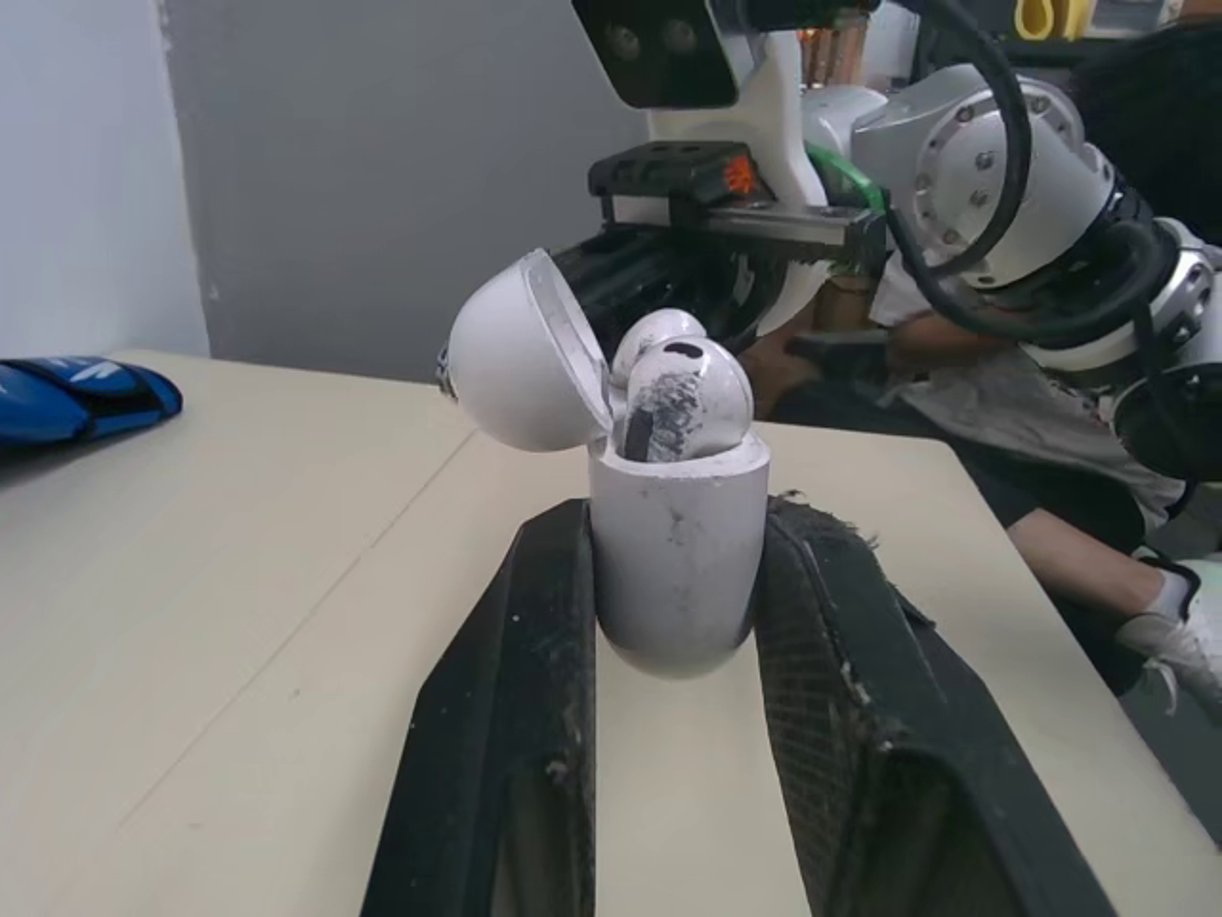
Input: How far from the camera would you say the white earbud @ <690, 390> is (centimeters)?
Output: The white earbud @ <690, 390> sits about 8 cm away.
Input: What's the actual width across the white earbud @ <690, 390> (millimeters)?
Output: That'd be about 13 mm.
